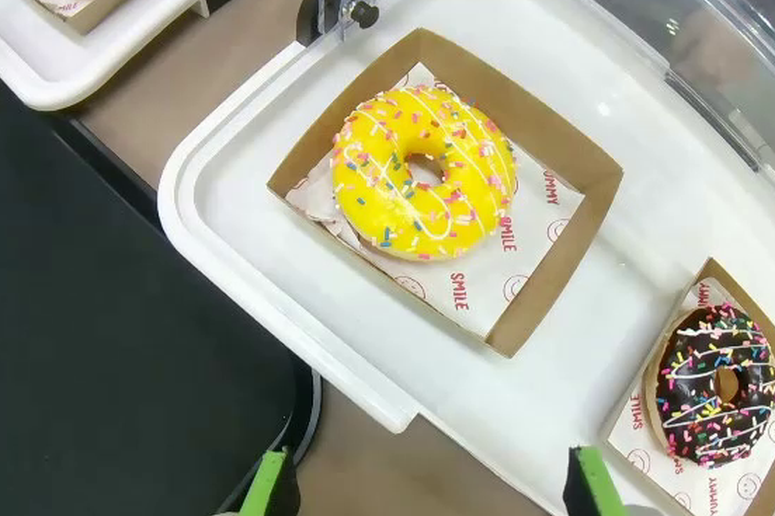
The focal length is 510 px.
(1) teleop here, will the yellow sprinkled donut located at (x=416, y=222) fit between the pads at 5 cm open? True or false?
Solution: False.
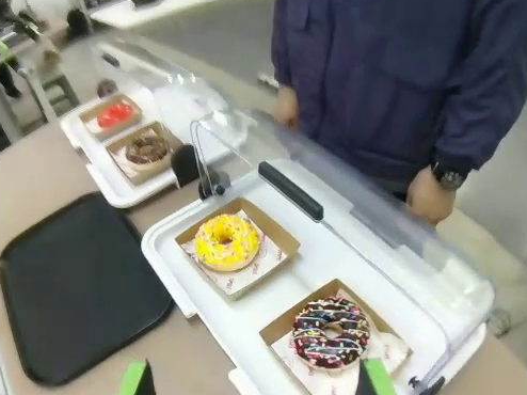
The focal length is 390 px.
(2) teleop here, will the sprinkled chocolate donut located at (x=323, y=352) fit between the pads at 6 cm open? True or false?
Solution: False.
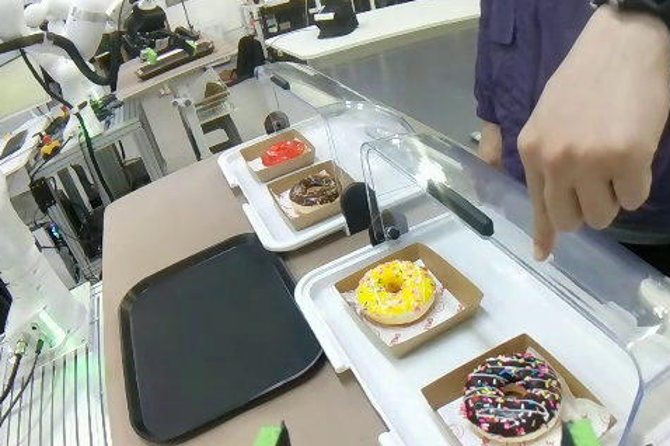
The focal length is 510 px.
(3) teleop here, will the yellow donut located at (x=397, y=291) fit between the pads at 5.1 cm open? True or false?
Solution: False.
